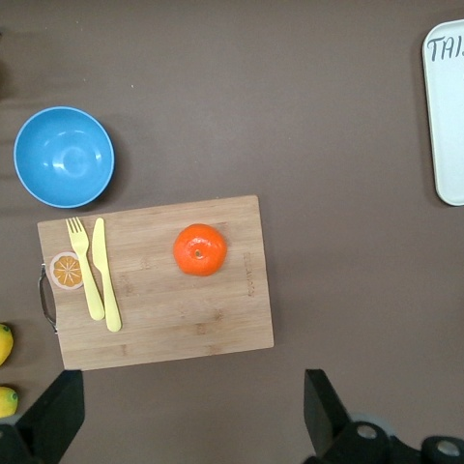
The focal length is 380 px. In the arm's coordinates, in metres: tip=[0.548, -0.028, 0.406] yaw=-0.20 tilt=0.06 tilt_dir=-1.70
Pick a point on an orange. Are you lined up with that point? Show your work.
Orange: pixel (199, 248)
Going straight down, the gripper lands at: (209, 243)
Error right in the picture ~ -0.014 m
Error up in the picture ~ -0.006 m
Picture right, in the arm's axes = (cos(yaw), sin(yaw)) = (cos(-0.20), sin(-0.20)) = (0.980, -0.199)
Picture up, in the arm's axes = (-sin(yaw), cos(yaw)) = (0.199, 0.980)
Move = error right * picture right + error up * picture up = -0.014 * (0.980, -0.199) + (-0.006) * (0.199, 0.980) = (-0.015, -0.003) m
Goal = tip + move = (0.548, -0.028) + (-0.015, -0.003) = (0.533, -0.031) m
Distance to move = sqrt((-0.015)**2 + (-0.003)**2) = 0.015 m
Lined up (within 0.02 m)? 0.015 < 0.02, so yes
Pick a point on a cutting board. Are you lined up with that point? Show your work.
Cutting board: pixel (178, 314)
Going straight down, the gripper lands at: (209, 243)
Error right in the picture ~ -0.053 m
Error up in the picture ~ -0.118 m
Picture right, in the arm's axes = (cos(yaw), sin(yaw)) = (cos(-0.20), sin(-0.20)) = (0.980, -0.199)
Picture up, in the arm's axes = (-sin(yaw), cos(yaw)) = (0.199, 0.980)
Move = error right * picture right + error up * picture up = -0.053 * (0.980, -0.199) + (-0.118) * (0.199, 0.980) = (-0.075, -0.105) m
Goal = tip + move = (0.548, -0.028) + (-0.075, -0.105) = (0.473, -0.133) m
Distance to move = sqrt((-0.075)**2 + (-0.105)**2) = 0.129 m
Lined up (within 0.02 m)? 0.129 >= 0.02, so no
